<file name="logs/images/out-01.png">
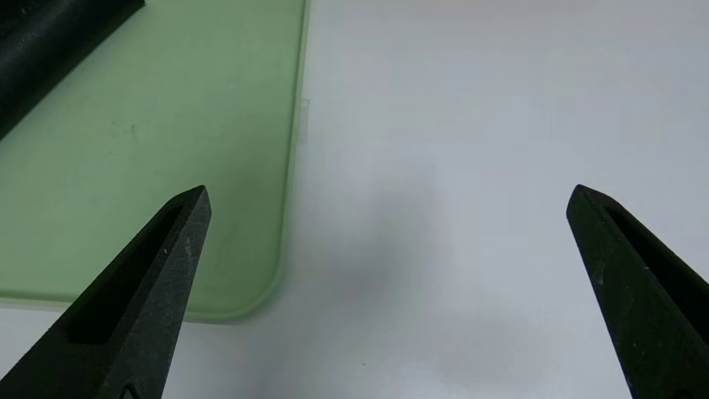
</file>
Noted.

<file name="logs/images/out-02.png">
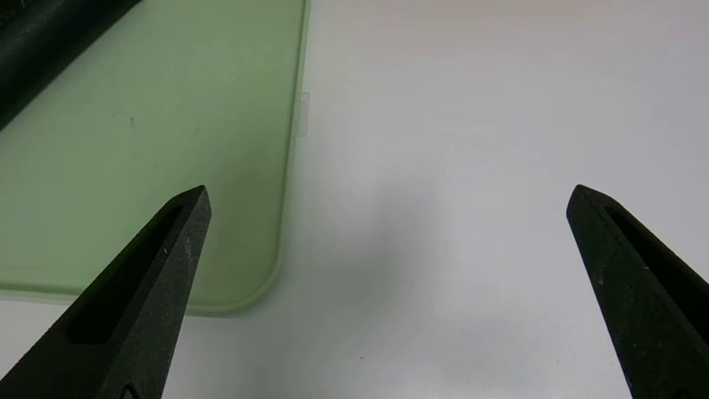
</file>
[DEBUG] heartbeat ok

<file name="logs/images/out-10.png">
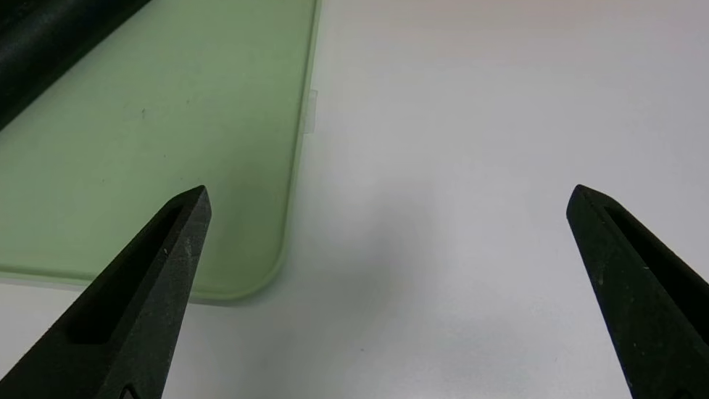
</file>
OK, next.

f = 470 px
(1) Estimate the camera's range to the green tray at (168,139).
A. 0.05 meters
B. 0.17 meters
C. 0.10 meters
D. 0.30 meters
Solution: D
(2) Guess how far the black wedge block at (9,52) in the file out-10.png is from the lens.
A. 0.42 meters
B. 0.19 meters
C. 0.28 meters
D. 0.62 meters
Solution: C
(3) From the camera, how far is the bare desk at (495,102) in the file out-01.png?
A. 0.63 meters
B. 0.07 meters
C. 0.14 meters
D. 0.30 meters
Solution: D
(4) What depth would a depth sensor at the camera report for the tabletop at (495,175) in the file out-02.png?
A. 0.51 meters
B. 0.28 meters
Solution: B
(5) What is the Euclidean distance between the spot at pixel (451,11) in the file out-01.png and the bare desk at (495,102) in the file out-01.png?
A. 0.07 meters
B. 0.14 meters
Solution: A
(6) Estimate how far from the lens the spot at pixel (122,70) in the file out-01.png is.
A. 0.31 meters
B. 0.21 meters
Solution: A
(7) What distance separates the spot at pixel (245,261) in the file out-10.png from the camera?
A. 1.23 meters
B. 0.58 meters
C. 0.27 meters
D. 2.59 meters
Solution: C
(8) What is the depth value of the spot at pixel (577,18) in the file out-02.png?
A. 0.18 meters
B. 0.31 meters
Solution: B
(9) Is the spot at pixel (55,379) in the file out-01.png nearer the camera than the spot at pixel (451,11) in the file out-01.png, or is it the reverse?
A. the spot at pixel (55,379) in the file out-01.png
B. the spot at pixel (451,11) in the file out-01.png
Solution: A
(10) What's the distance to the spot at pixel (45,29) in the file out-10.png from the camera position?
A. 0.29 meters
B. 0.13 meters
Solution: A
